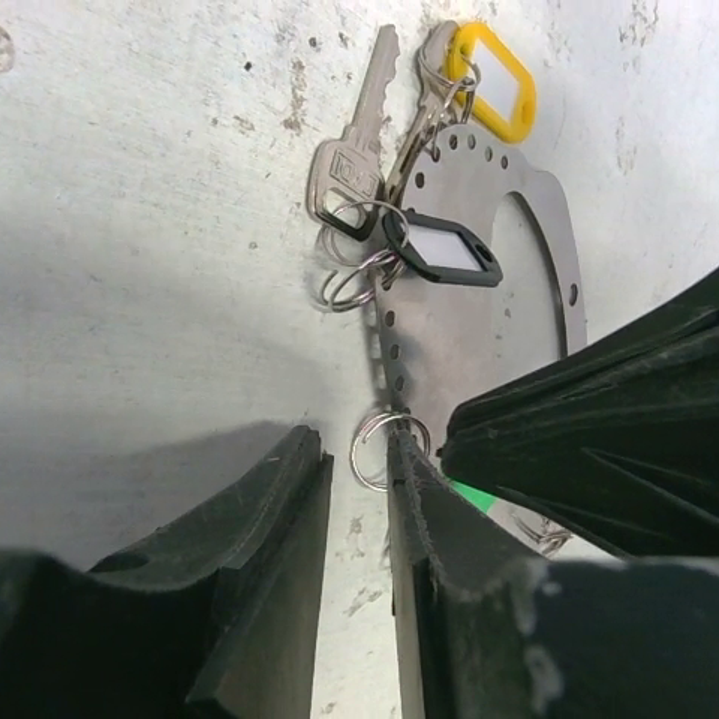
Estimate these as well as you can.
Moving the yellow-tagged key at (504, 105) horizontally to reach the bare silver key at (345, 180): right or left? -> left
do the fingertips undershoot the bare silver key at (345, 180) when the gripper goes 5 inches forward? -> no
